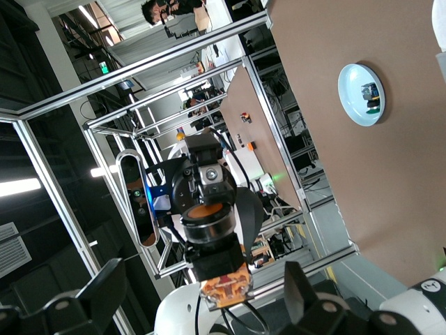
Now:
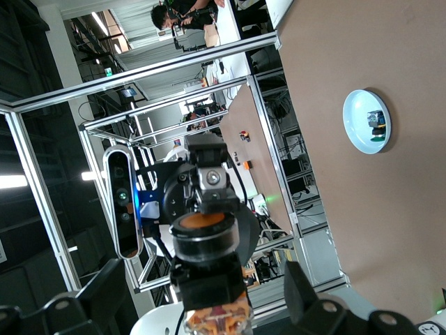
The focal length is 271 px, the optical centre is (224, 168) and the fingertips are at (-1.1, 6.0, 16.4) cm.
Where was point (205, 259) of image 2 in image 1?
[210, 240]
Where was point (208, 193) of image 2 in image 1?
[209, 187]
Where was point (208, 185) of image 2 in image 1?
[207, 181]
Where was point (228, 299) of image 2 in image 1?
[231, 270]
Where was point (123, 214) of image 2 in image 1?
[139, 209]
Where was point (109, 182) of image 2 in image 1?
[123, 182]
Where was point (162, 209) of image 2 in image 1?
[172, 201]
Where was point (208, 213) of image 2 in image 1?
[209, 204]
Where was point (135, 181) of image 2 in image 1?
[146, 178]
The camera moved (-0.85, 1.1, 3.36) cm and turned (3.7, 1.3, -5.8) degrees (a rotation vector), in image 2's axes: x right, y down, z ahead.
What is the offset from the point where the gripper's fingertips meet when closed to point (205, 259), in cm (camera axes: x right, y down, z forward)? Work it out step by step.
Same point in image 1: (210, 240)
Lens distortion: small
Without the rotation = (210, 240) rotated by (-3.7, -1.3, 5.8) degrees = (195, 257)
Shift in x = 195 - 205 = -10 px
Pixels from centre = 195 - 224 = -29 px
Depth = (focal length * move right - pixels from centre * move ahead) / shift = (271 * (-0.85) - (-29) * 3.36) / (-10) = (-230.35 - (-97.44)) / (-10) = -132.91 / (-10) = 13.3 cm
Right of the camera = (x - centre x) * depth / focal length = (205 - 224) * 13.3 / 271 = -0.9 cm
Down from the camera = (y - centre y) * depth / focal length = (259 - 168) * 13.3 / 271 = 4.5 cm
Offset = (right, down, depth) - fingertips = (-0.9, 4.5, 13.3) - (-1.1, 6.0, 16.4) = (0.2, -1.5, -3.1) cm
Between the fingers? no
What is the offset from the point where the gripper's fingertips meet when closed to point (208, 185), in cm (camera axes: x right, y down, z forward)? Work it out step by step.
Same point in image 1: (207, 181)
Lens distortion: small
Without the rotation = (207, 181) rotated by (-3.7, -1.3, 5.8) degrees = (199, 197)
Shift in y = 197 - 185 = 12 px
Pixels from centre = 197 - 168 = 29 px
Depth = (focal length * move down - pixels from centre * move ahead) / shift = (271 * 1.1 - 29 * 3.36) / 12 = (298.1 - 97.44) / 12 = 200.66 / 12 = 16.7 cm
Right of the camera = (x - centre x) * depth / focal length = (208 - 224) * 16.7 / 271 = -1.0 cm
Down from the camera = (y - centre y) * depth / focal length = (185 - 168) * 16.7 / 271 = 1.0 cm
Offset = (right, down, depth) - fingertips = (-1.0, 1.0, 16.7) - (-1.1, 6.0, 16.4) = (0.1, -5.0, 0.3) cm
Between the fingers? no
